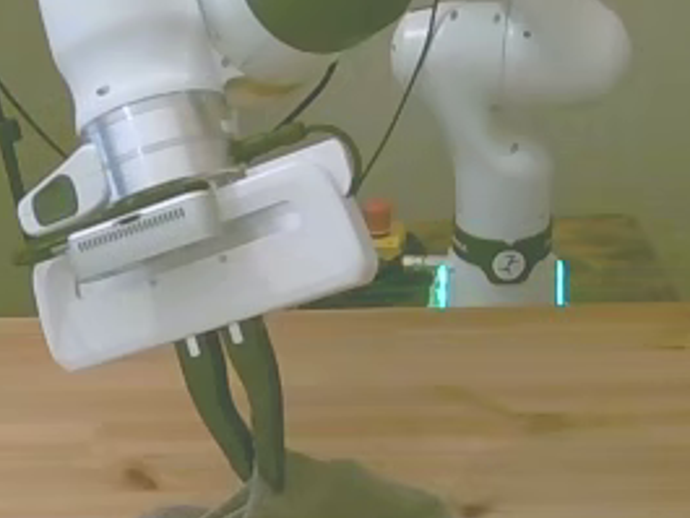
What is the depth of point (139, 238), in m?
0.58
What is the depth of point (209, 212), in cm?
56.6
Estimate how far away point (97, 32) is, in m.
0.54
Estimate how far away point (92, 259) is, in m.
0.59
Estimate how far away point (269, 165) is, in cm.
55.4
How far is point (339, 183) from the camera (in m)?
0.56
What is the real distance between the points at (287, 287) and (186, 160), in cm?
8.7
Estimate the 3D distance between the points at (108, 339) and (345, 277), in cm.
14.7
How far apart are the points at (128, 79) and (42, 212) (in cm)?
9.2
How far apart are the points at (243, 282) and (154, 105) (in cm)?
10.5
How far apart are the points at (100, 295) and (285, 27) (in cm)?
18.3
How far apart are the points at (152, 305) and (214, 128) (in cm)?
10.5
